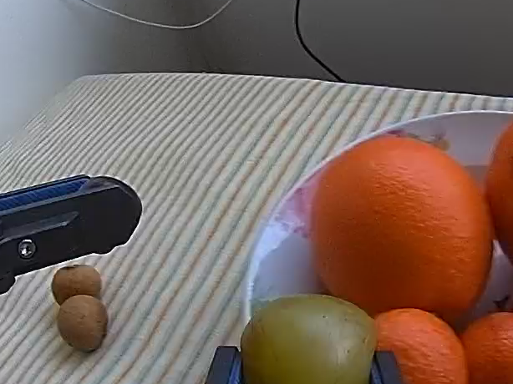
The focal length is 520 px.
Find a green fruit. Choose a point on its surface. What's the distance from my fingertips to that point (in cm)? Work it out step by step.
Where the fingertips would meet: pixel (302, 377), depth ≈ 12.9 cm
Green fruit: pixel (305, 346), depth ≈ 10.6 cm
Ahead = object depth - fingertip depth = 10.6 - 12.9 = -2.3 cm
Right of the fingertips ≈ 0.0 cm
Down from the fingertips ≈ -1.4 cm
Total distance = √(ahead² + right² + down²) = √((-2.3)² + 0.0² + (-1.4)²) = 2.7 cm
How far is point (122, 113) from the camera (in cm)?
38.3
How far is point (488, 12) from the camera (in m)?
0.440
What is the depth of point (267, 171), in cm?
28.4
